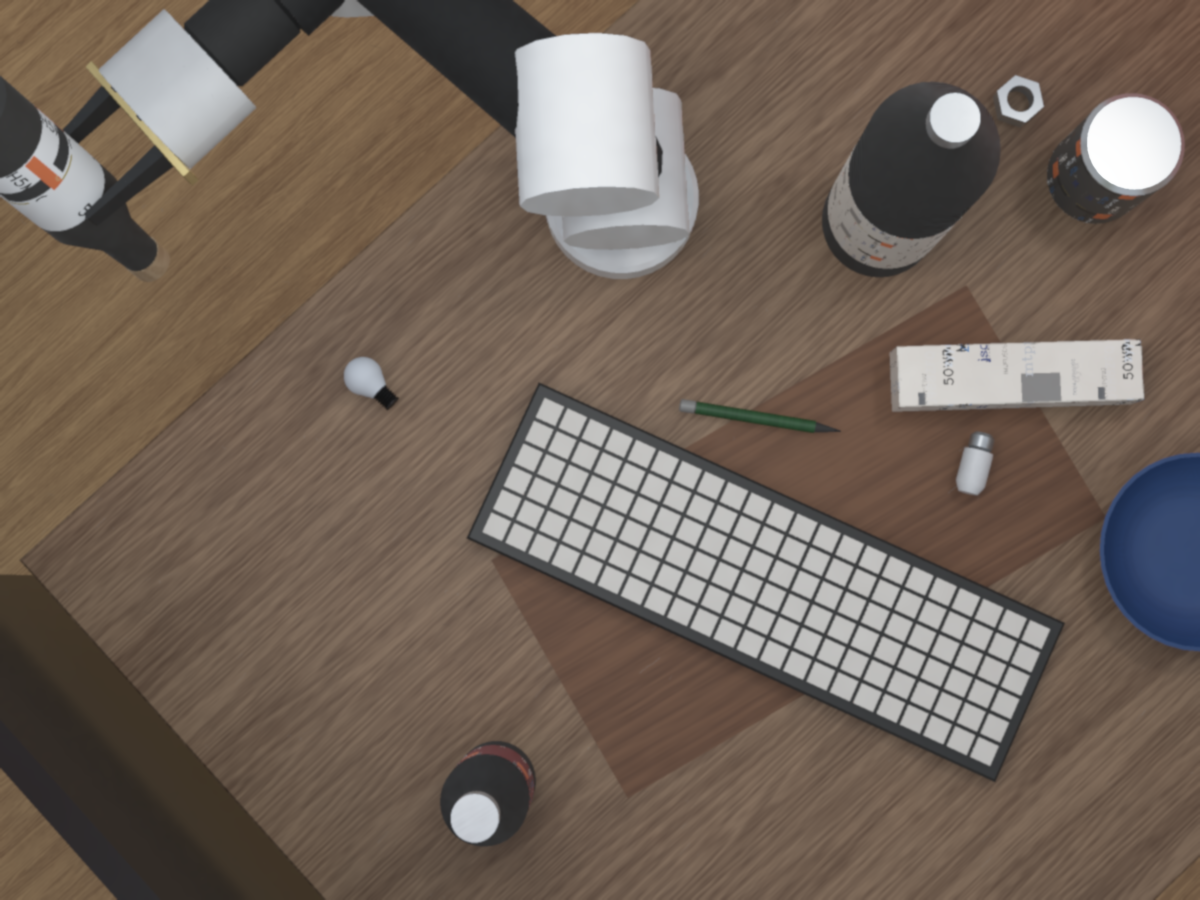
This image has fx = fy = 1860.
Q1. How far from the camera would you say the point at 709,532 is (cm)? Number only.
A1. 139

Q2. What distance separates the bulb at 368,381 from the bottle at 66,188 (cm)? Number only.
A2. 27

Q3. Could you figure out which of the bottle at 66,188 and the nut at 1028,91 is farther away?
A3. nut

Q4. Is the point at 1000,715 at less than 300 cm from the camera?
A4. yes

